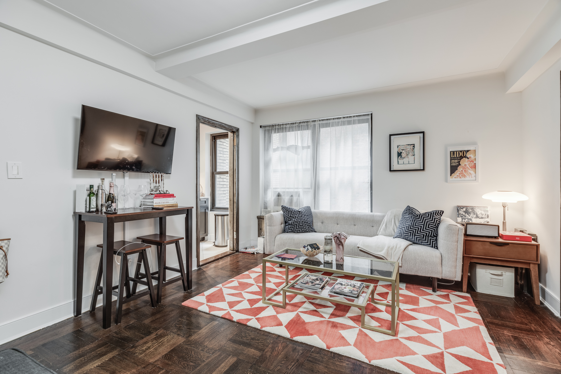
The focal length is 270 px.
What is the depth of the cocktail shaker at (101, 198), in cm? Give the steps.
Edge pixels: (100, 185), (100, 211)
True span ≈ 24.0 cm
Span in pixels = 211 - 185 = 26 px
Distance = focal length × true span / span in pixels = 270 × 24.0 / 26 = 249.2 cm
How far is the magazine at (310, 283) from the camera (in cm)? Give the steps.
Edge pixels: (294, 286), (330, 279)
True span ≈ 34.0 cm
Span in pixels = √((330 - 294)² + (286 - 279)²) = 37 px
Distance = focal length × true span / span in pixels = 270 × 34.0 / 37 = 248.1 cm
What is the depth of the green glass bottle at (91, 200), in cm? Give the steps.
Edge pixels: (91, 184), (91, 212)
True span ≈ 24.9 cm
Span in pixels = 212 - 184 = 28 px
Distance = focal length × true span / span in pixels = 270 × 24.9 / 28 = 240.1 cm
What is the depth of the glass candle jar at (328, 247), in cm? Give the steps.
Edge pixels: (328, 235), (328, 262)
True span ≈ 25.8 cm
Span in pixels = 262 - 235 = 27 px
Distance = focal length × true span / span in pixels = 270 × 25.8 / 27 = 258.0 cm
